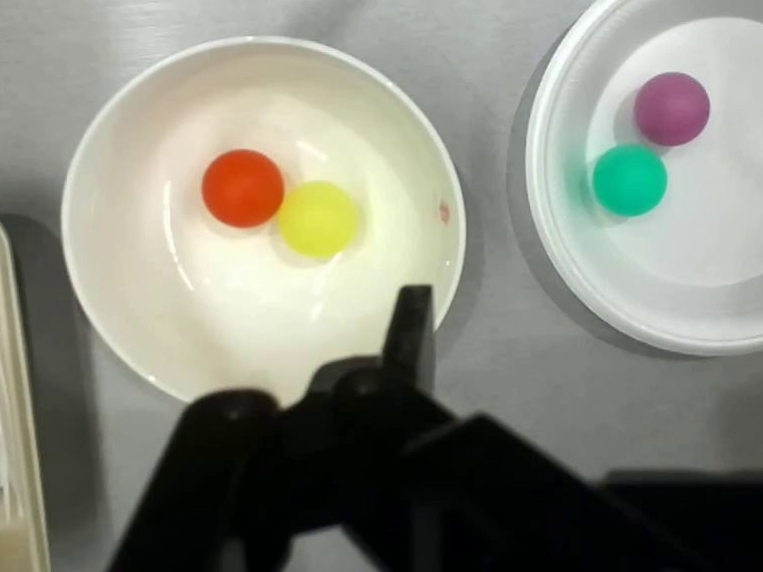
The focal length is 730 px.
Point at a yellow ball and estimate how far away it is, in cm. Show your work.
Location: (320, 211)
Edge pixels: (283, 202), (352, 236)
Span in pixels = √((352 - 283)² + (236 - 202)²) = 77 px
Physical span ≈ 3.9 cm
Depth = focal length · physical span / span in pixels = 730 · 3.9 / 77 = 37.0 cm
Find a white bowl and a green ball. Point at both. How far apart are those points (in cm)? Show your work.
White bowl: pixel (218, 310), depth ≈ 38.6 cm
Green ball: pixel (630, 179), depth ≈ 39.1 cm
Difference in the image plane ≈ 22.9 cm
Depth difference = 39.1 - 38.6 = 0.5 cm
Total distance = √(difference in the image plane² + depth difference²) = √(22.9² + 0.5²) = 22.9 cm
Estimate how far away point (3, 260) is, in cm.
34.8
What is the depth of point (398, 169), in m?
0.382
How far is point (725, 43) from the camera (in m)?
0.413
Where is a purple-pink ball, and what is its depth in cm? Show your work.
Location: (670, 106)
Edge pixels: (634, 109), (709, 109)
Span in pixels = 709 - 634 = 75 px
Physical span ≈ 3.9 cm
Depth = focal length · physical span / span in pixels = 730 · 3.9 / 75 = 38.0 cm
